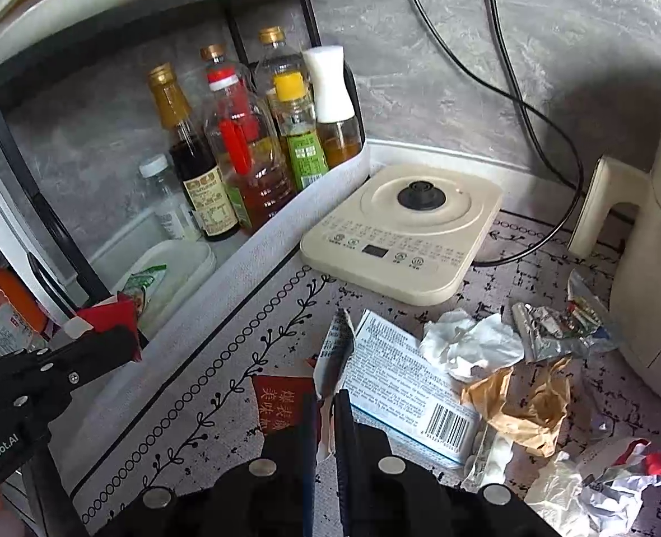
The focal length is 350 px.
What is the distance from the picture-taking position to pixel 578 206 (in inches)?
13.08

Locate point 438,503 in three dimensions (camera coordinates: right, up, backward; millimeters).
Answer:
(24, -50, -59)

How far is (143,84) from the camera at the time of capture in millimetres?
388

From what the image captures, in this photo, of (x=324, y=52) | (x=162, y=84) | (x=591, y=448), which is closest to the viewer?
(x=591, y=448)

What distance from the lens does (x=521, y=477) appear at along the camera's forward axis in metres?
0.173

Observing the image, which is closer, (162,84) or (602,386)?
(602,386)

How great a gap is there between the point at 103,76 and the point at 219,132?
0.209m

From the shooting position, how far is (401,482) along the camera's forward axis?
6.7 cm

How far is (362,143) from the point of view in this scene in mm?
466

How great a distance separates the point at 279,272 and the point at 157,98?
0.260 m

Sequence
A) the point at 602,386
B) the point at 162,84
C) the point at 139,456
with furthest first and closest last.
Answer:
1. the point at 162,84
2. the point at 139,456
3. the point at 602,386

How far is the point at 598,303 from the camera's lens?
0.711ft

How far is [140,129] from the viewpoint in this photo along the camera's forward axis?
1.354 feet

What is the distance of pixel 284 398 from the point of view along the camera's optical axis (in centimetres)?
13.4

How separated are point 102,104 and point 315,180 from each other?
12.53 inches

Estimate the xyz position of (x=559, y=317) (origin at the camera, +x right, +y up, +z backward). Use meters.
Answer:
(0.190, -0.034, -0.237)

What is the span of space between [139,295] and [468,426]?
0.352m

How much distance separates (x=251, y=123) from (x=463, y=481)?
0.390 m

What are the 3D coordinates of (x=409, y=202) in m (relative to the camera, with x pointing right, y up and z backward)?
(0.090, 0.077, -0.383)

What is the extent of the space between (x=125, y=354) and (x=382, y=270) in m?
0.226

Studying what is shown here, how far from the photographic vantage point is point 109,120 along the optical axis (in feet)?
1.211

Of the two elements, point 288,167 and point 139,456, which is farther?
point 288,167

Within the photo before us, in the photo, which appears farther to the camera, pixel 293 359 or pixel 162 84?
pixel 162 84
